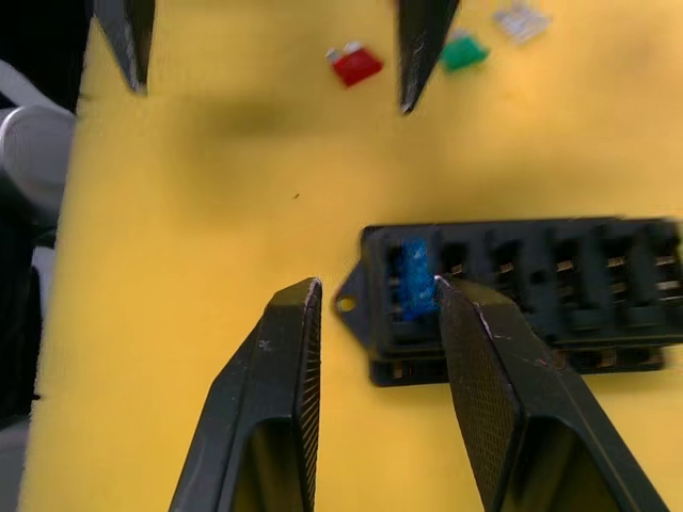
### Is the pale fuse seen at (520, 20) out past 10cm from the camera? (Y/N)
Y.

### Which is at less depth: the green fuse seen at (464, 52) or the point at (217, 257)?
point at (217, 257)

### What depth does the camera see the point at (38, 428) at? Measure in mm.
121

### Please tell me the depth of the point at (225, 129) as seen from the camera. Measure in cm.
15.3

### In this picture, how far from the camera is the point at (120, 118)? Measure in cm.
15.3

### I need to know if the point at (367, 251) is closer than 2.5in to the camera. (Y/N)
N.

